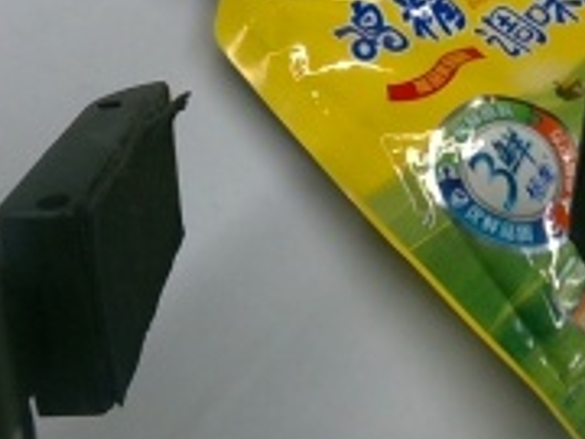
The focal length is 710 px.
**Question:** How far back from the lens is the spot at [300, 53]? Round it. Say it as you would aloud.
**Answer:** Seven inches

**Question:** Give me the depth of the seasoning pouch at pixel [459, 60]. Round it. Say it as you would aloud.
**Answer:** Seven inches

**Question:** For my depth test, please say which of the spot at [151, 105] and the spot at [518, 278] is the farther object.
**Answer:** The spot at [518, 278]

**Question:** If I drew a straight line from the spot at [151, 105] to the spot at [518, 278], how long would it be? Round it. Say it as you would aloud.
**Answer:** Four inches

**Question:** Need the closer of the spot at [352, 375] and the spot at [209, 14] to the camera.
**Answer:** The spot at [352, 375]

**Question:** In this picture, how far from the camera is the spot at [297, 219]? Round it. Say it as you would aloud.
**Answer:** Seven inches

